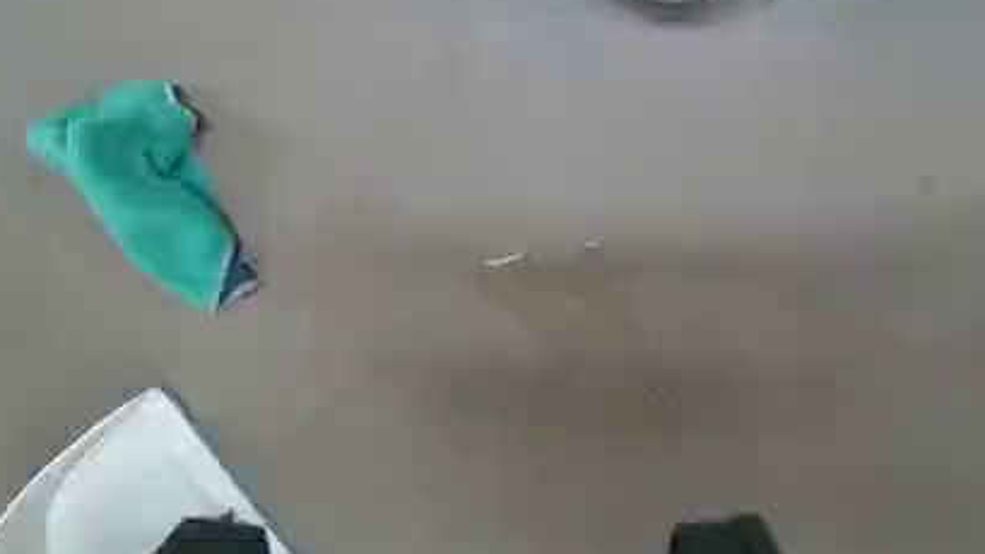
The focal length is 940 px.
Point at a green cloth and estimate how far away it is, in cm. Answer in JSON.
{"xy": [124, 148], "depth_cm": 53.4}
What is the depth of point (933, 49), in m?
0.544
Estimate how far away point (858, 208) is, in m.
0.563
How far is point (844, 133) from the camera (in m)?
0.555
